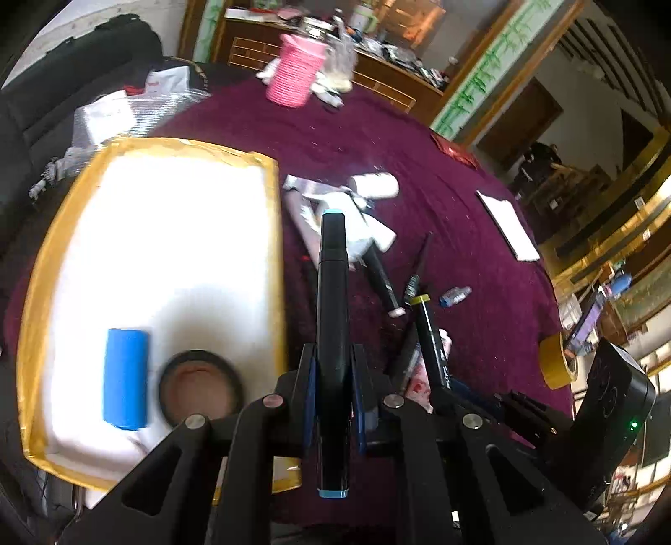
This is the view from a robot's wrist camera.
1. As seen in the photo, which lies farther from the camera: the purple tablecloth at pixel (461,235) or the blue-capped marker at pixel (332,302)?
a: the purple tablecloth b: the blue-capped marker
a
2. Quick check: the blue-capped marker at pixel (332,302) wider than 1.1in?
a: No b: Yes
a
